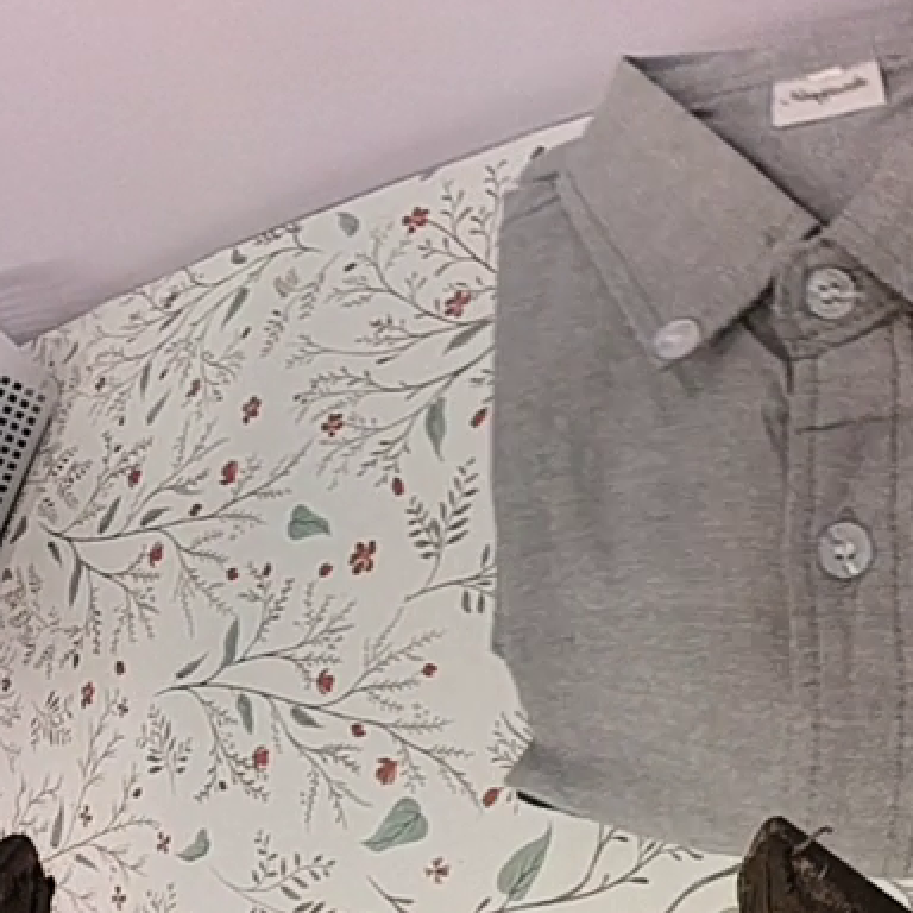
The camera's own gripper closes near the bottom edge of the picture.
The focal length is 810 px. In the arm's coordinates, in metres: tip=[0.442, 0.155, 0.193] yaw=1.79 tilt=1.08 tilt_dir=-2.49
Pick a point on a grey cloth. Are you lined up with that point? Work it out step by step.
Grey cloth: pixel (821, 514)
Going straight down, the gripper lands at: (685, 853)
Offset right in the picture ≈ 0.050 m
Offset up in the picture ≈ 0.065 m
Picture right, in the arm's axes = (cos(yaw), sin(yaw)) = (cos(1.79), sin(1.79)) = (-0.217, 0.976)
Picture up, in the arm's axes = (-sin(yaw), cos(yaw)) = (-0.976, -0.217)
Move = offset right × picture right + offset up × picture up = 0.050 × (-0.217, 0.976) + 0.065 × (-0.976, -0.217) = (-0.074, 0.035) m
Goal = tip + move = (0.442, 0.155) + (-0.074, 0.035) = (0.368, 0.190) m
Length of the move = √((-0.074)² + 0.035²) = 0.082 m
Lined up (within 0.02 m)? 0.082 ≥ 0.02, so no
